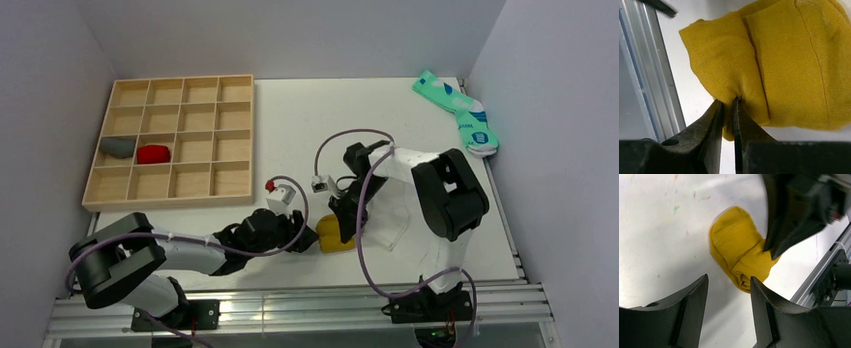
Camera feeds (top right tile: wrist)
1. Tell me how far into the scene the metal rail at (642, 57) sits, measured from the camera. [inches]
10.3in
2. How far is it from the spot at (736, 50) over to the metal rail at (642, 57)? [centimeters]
17.9cm
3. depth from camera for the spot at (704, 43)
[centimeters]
12.7cm
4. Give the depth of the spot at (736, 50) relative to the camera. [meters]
0.128m
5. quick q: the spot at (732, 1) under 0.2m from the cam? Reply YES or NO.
YES
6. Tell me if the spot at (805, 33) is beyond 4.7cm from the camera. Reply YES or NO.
YES
